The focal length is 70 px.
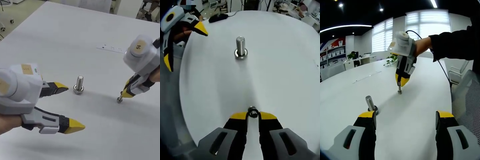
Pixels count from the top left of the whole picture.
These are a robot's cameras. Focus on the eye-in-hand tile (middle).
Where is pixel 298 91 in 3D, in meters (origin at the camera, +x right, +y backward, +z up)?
(0.170, -0.153, -0.035)

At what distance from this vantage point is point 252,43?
0.204m

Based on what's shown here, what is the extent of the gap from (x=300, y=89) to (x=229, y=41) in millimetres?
276

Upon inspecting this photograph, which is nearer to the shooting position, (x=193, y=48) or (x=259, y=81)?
(x=259, y=81)

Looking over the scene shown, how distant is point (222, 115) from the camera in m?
0.156

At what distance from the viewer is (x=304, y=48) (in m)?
0.195

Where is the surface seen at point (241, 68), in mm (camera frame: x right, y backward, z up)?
(4, -183, 29)

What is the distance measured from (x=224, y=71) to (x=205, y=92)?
0.075 metres

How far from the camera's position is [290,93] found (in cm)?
15.5

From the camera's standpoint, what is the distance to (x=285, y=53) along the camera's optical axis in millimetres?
189

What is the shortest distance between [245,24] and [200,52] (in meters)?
0.216

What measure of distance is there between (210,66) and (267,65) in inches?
6.34

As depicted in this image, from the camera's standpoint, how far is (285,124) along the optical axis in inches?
5.26

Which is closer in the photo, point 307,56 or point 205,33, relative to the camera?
point 205,33

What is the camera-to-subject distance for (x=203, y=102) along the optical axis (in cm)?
16.8

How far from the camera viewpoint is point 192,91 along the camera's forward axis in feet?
0.584

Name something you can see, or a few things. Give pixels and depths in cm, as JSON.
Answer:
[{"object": "small bolt", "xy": [252, 111], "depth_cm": 11.9}]

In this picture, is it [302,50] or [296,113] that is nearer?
[296,113]
